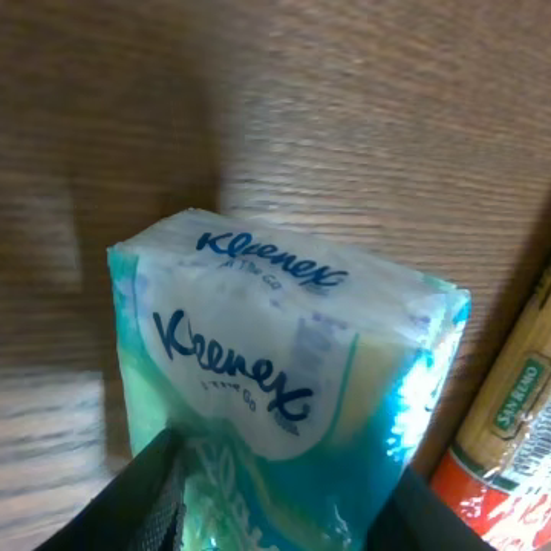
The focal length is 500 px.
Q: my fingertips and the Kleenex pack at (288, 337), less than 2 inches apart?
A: yes
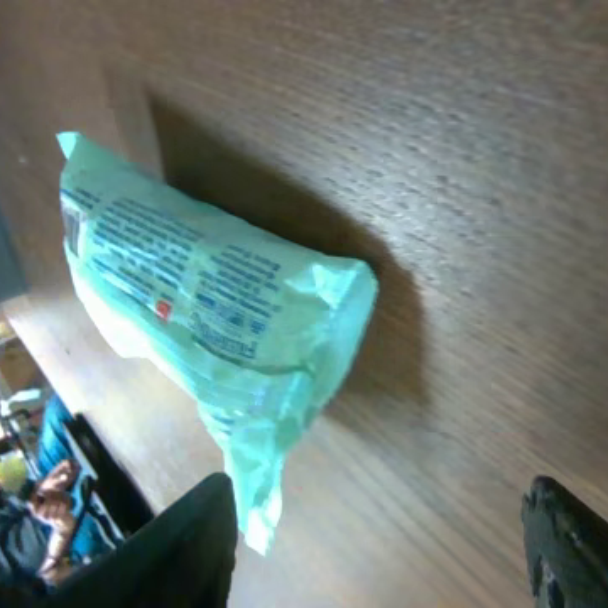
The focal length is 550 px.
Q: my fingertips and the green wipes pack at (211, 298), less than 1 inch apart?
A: no
